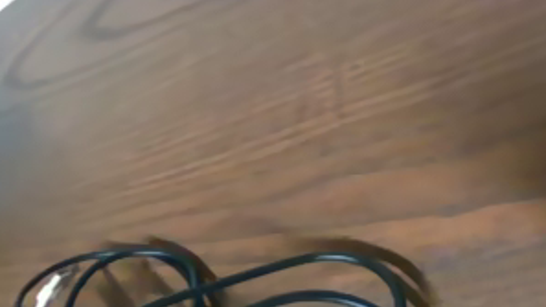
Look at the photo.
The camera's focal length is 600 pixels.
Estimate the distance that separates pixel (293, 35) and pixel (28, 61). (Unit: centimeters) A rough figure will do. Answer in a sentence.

A string stretched from pixel (293, 35) to pixel (28, 61) would measure 30 centimeters.

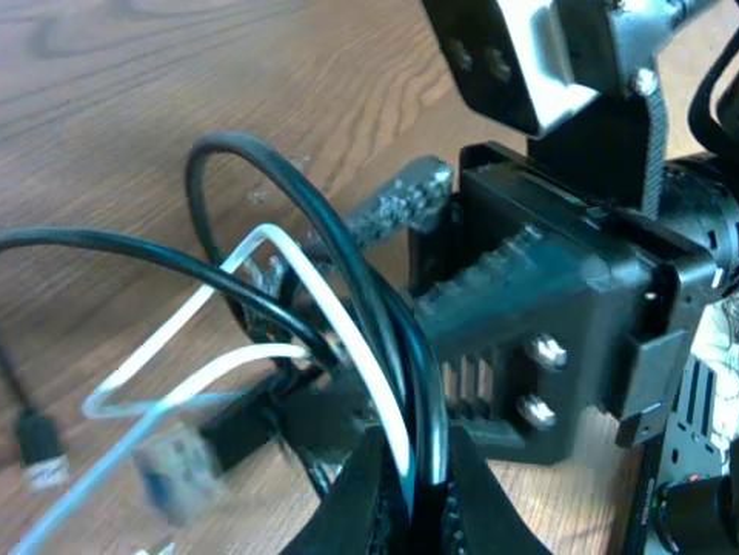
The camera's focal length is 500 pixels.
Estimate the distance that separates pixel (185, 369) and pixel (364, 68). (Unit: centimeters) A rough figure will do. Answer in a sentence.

A string stretched from pixel (185, 369) to pixel (364, 68) would measure 41 centimeters.

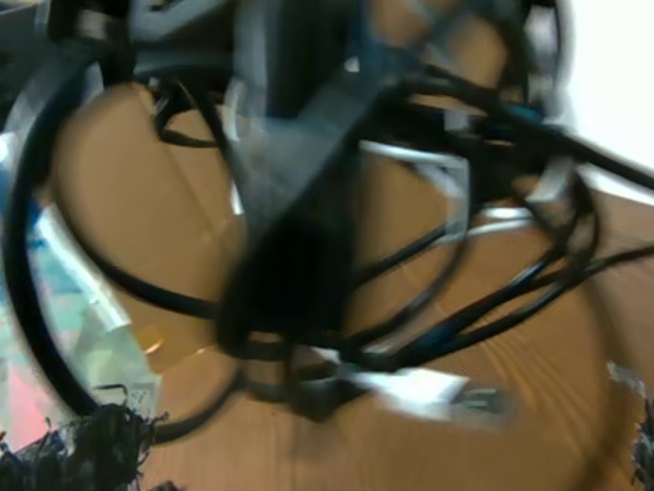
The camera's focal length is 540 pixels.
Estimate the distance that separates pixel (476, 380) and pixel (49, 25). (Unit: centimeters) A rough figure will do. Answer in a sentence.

A string stretched from pixel (476, 380) to pixel (49, 25) would measure 53 centimeters.

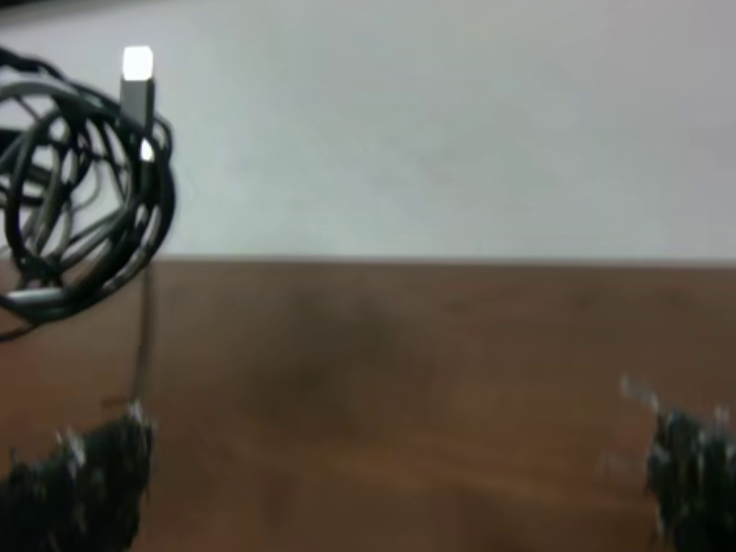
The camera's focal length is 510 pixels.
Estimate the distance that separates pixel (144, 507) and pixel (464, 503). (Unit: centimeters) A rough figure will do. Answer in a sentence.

A string stretched from pixel (144, 507) to pixel (464, 503) would measure 24 centimeters.

